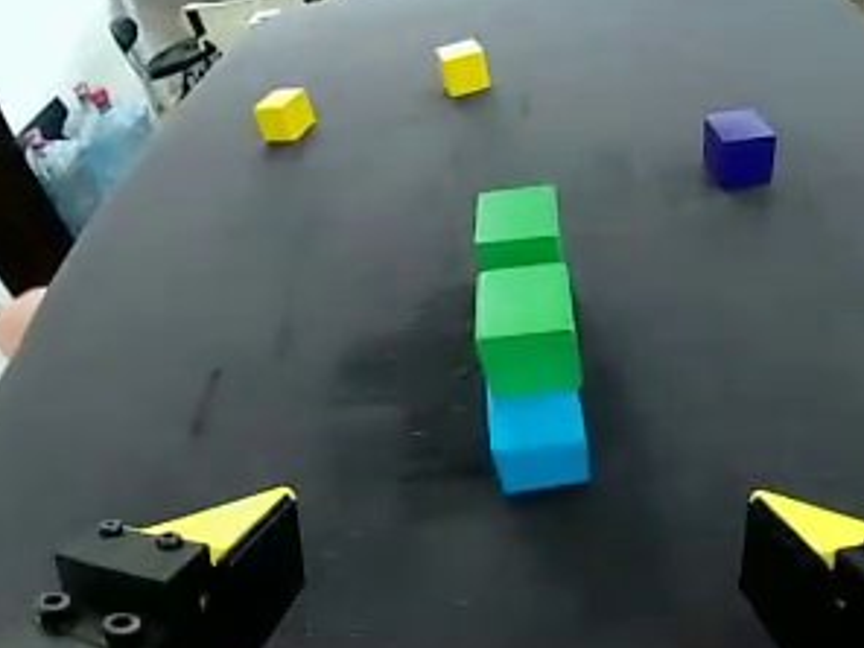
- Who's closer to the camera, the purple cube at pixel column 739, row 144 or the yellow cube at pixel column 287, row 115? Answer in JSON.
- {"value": "purple cube"}
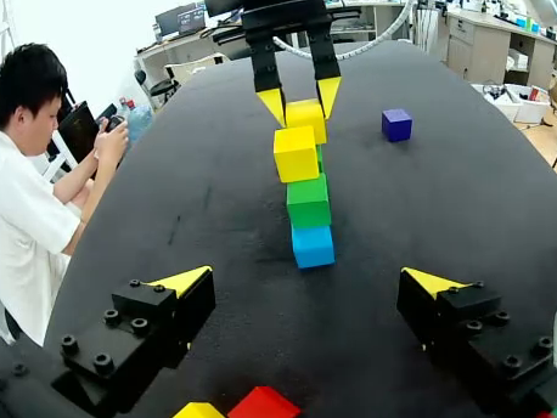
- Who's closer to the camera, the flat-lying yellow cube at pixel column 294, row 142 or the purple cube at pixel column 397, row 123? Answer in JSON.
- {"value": "flat-lying yellow cube"}
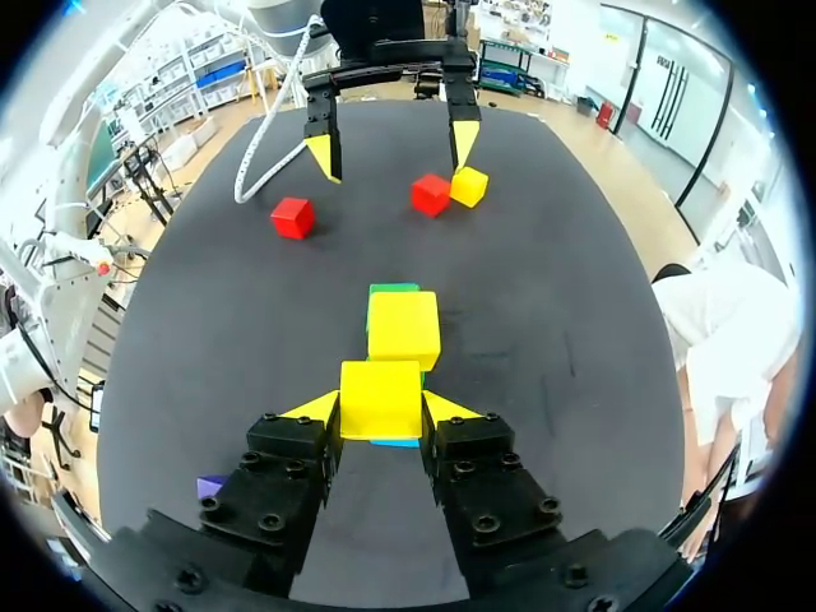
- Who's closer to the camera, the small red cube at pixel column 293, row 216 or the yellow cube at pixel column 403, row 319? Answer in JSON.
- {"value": "yellow cube"}
